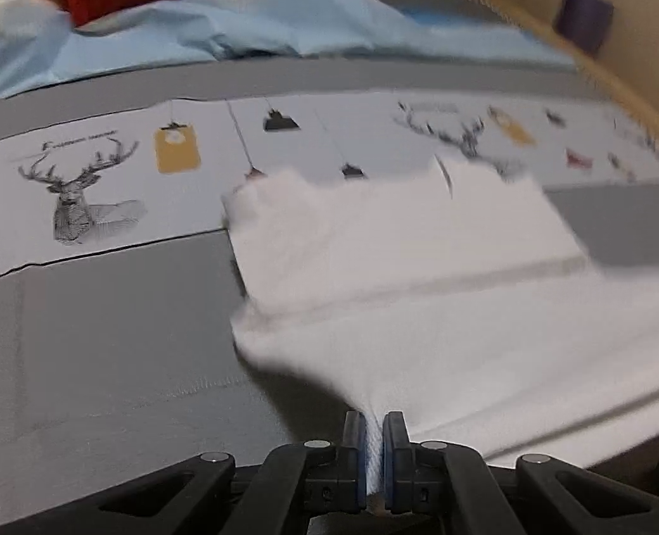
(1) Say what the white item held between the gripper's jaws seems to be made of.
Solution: soft fabric
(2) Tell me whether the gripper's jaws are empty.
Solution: No, they are pinching a white cloth.
(3) Is the light blue sheet located at <149, 37> nearer the camera than pixel <391, 152>, or is it the reverse?
Solution: Pixel <391, 152>
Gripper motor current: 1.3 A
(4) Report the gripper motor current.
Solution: 1.3 A
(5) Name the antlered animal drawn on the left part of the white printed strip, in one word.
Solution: deer
(6) How far from the camera would you say the grey bedcover located at <72, 342> is?
Solution: 16.8 inches
